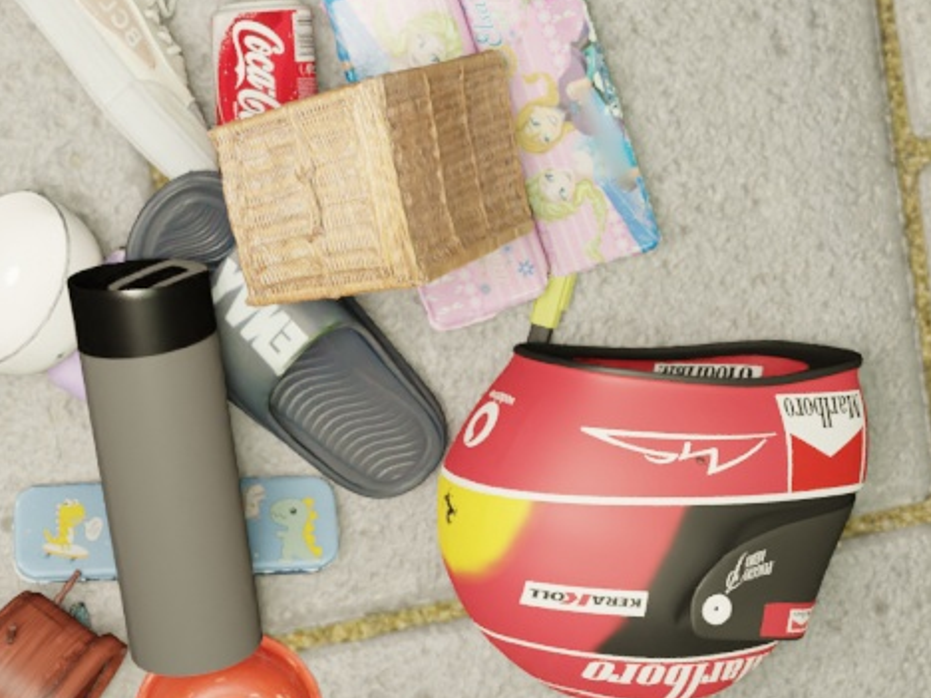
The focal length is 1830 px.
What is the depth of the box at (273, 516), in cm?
116.8
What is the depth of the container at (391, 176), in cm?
105.3
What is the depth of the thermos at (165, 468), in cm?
108.2
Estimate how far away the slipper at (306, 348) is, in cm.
112.7
